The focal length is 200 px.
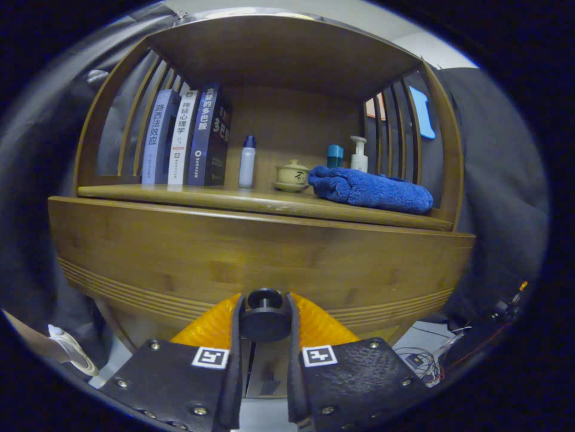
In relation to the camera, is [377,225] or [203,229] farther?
[377,225]

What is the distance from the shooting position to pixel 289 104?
0.493 metres

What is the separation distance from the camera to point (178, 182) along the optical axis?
0.346 meters

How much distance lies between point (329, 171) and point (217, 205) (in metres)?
0.202

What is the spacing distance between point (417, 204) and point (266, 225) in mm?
238

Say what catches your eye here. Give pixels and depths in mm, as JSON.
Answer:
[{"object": "lidded ceramic cup", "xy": [291, 175], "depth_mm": 421}, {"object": "wooden countertop", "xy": [179, 193], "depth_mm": 170}, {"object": "pump bottle", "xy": [359, 155], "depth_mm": 461}, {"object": "teal container", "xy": [335, 156], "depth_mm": 449}, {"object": "folded blue towel", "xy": [371, 188], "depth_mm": 237}, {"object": "round dark knob", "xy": [265, 314], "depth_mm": 110}]

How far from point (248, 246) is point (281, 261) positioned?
0.030 m

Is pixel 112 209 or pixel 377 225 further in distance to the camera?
pixel 377 225

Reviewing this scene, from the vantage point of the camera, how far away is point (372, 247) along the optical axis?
6.48 inches

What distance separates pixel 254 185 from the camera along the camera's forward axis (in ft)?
1.736

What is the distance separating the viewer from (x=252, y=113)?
48.9 cm

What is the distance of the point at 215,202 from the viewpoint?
0.171 m

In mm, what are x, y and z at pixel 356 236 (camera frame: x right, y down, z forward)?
(60, 19, 161)

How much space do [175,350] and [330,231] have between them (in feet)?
0.463

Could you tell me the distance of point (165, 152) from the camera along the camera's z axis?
330 mm

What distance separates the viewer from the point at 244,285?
0.152m

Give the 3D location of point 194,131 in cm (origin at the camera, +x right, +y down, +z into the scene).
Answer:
(-18.2, -20.0, 32.9)

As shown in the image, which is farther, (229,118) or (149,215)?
(229,118)
